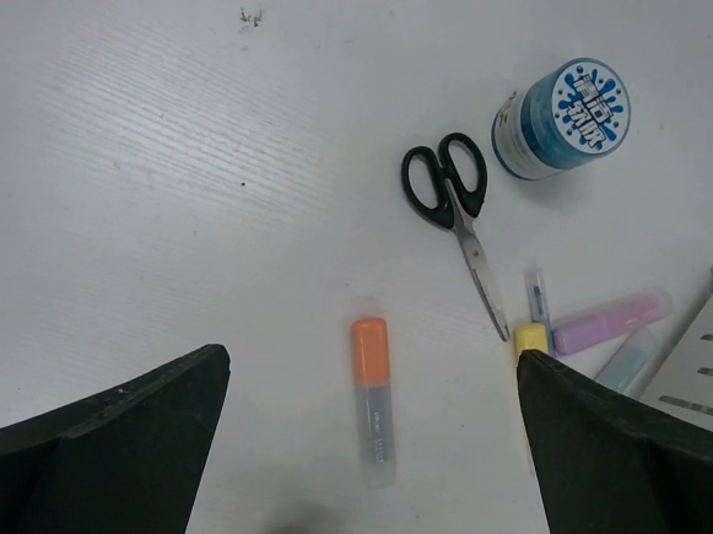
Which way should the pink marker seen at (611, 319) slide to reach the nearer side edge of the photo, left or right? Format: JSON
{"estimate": "right"}

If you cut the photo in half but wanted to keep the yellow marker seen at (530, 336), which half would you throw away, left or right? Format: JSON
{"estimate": "left"}

